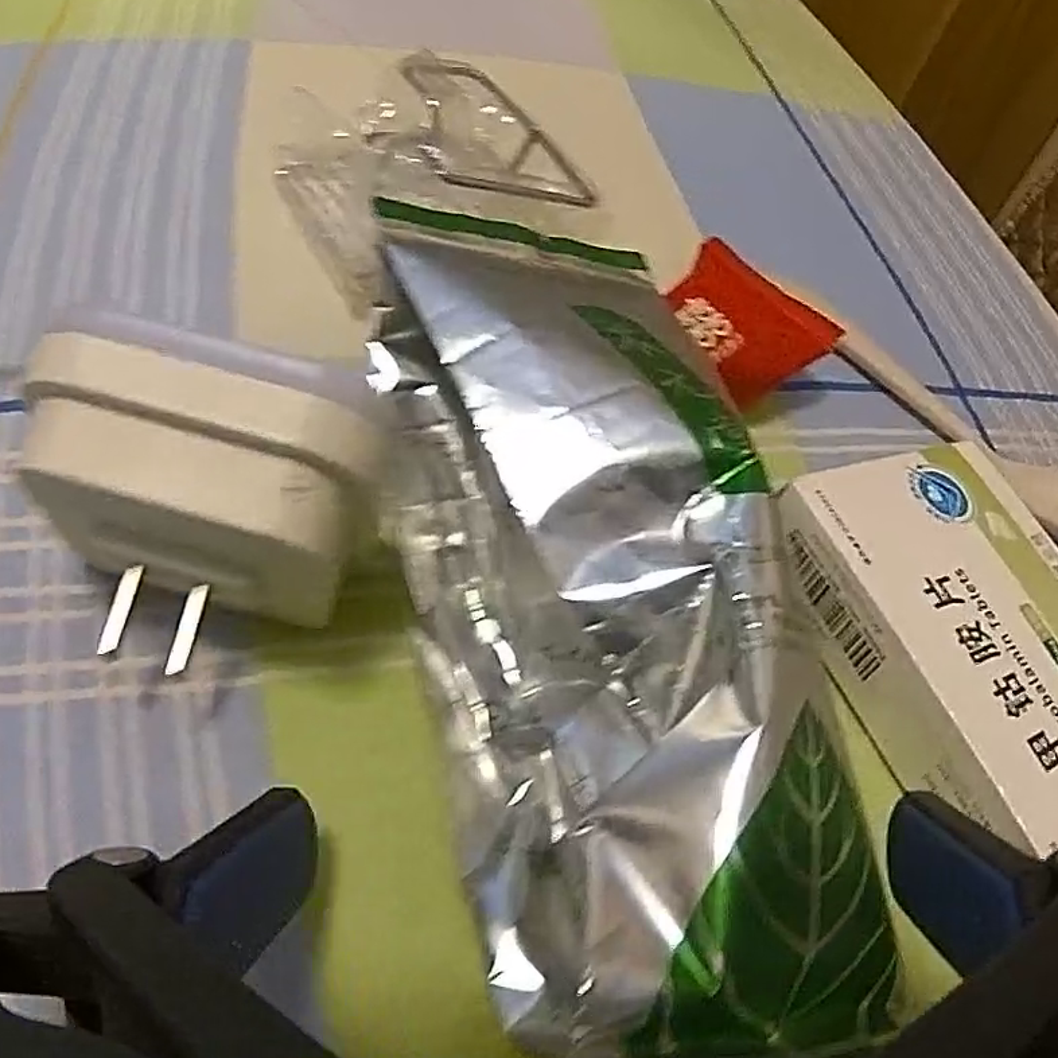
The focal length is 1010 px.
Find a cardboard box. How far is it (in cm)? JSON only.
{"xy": [1002, 696], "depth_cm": 20.3}
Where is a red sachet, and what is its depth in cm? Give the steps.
Location: (755, 331)
Edge pixels: (680, 283), (798, 372)
Apparent size = √((798 - 680)² + (372 - 283)²) = 148 px
Actual size ≈ 3.9 cm
Depth = focal length × actual size / apparent size = 1010 × 3.9 / 148 = 26.6 cm
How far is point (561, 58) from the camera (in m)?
0.360
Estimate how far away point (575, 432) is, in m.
0.180
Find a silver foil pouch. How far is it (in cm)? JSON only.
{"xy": [665, 847], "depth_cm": 14.6}
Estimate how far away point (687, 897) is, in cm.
14.3
